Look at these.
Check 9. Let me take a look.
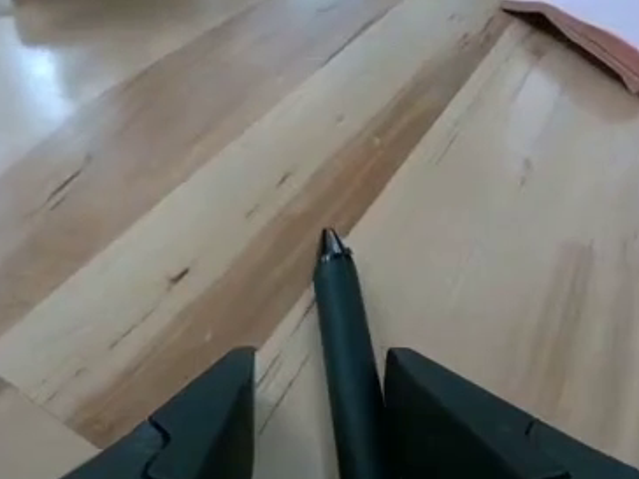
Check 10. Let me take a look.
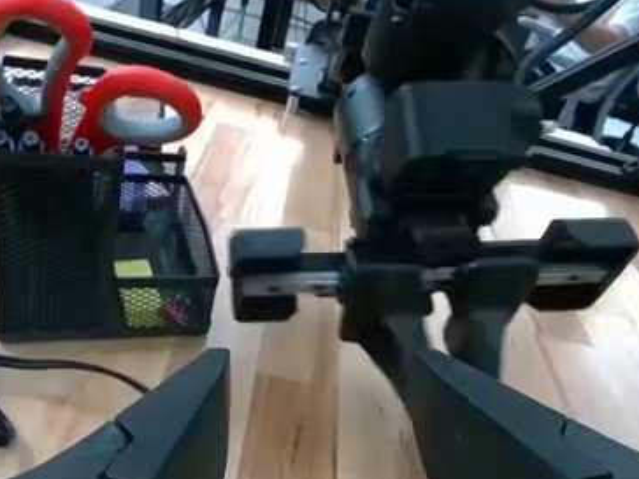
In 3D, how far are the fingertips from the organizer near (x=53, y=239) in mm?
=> The organizer near (x=53, y=239) lies roughly 172 mm from the fingertips.
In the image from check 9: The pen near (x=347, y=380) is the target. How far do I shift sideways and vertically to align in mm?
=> Aligning the claw with the pen near (x=347, y=380) in the gripper's frame takes 3 mm right and 0 mm down.
